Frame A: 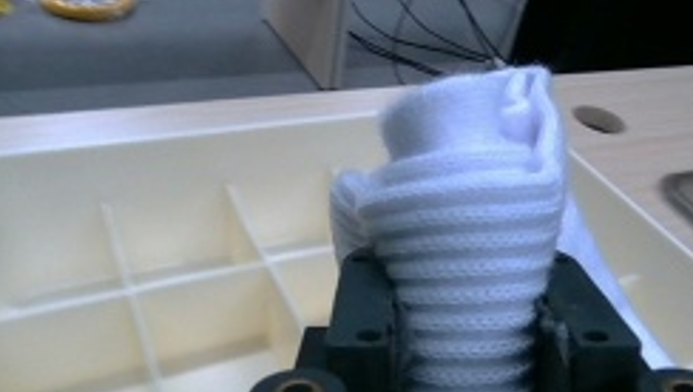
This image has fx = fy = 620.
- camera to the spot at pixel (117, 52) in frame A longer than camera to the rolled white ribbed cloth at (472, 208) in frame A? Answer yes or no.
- Yes.
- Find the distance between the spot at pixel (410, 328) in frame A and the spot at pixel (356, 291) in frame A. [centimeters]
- ~1cm.
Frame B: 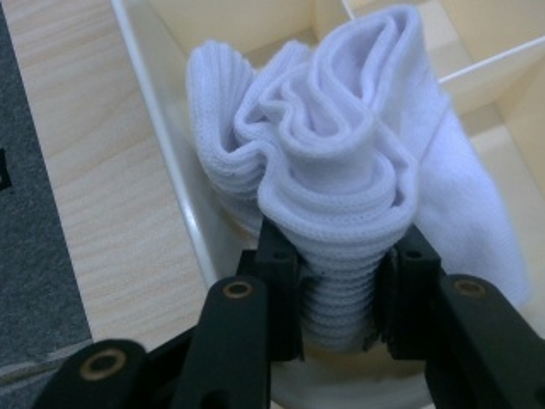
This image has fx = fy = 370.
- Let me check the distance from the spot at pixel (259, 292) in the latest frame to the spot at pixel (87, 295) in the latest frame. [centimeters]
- ~12cm.
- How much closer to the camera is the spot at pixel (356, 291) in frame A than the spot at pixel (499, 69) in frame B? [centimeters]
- 2cm.
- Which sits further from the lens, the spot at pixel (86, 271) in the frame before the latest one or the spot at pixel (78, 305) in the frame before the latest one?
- The spot at pixel (86, 271) in the frame before the latest one.
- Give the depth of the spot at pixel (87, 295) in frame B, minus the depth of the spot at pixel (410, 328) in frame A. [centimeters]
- 7cm.
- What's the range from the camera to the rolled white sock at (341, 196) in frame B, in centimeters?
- ~8cm.
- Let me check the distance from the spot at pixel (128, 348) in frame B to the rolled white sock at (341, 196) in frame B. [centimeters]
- ~5cm.
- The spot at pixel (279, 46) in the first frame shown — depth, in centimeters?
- ~258cm.
